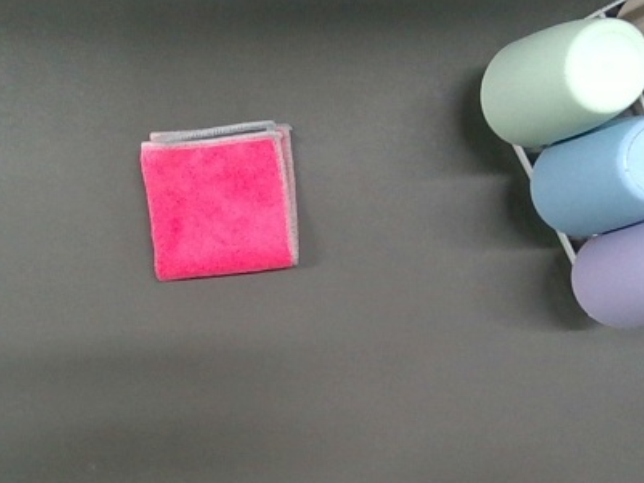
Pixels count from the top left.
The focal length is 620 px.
Confirm or deny: the pink cloth at (x=219, y=191) is wider than 200 millimeters. Write 1 for yes and 0 for no. 0
